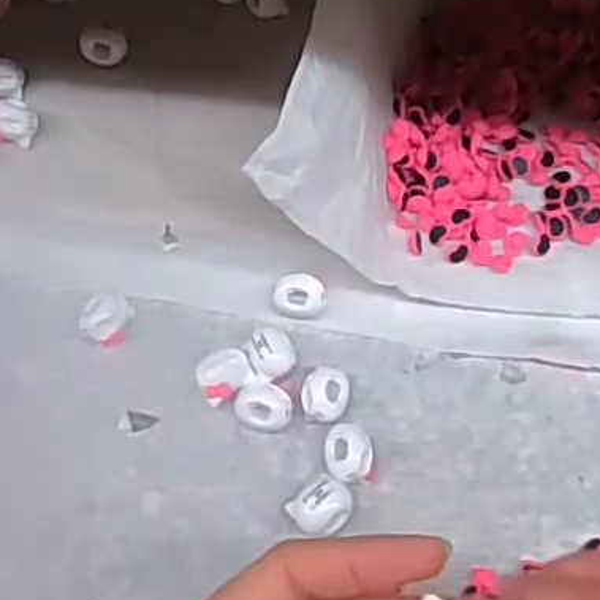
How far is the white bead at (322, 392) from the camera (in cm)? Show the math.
Opposite edges: (325, 367), (325, 424)
True size ≈ 2.6 cm
Size in pixels = 424 − 367 = 57 px
Focal length ≈ 910 px
Distance from the camera = focal length × true size ÷ size in pixels = 910 × 2.6 ÷ 57 = 41.5 cm
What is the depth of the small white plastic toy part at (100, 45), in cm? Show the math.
Opposite edges: (78, 47), (128, 47)
True size ≈ 2.8 cm
Size in pixels = 128 − 78 = 50 px
Distance from the camera = focal length × true size ÷ size in pixels = 910 × 2.8 ÷ 50 = 51.0 cm
